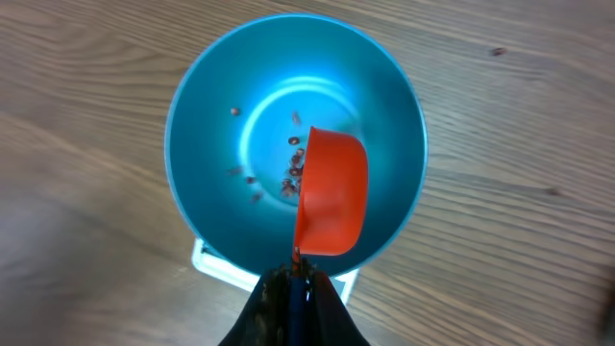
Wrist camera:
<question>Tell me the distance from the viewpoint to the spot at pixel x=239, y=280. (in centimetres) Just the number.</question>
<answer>29.9</answer>
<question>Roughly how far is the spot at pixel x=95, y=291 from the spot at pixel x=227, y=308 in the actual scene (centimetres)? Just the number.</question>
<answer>15.9</answer>
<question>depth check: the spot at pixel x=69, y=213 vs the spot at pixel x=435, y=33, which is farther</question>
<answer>spot at pixel x=69, y=213</answer>
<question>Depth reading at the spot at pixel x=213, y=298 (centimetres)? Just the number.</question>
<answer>32.1</answer>
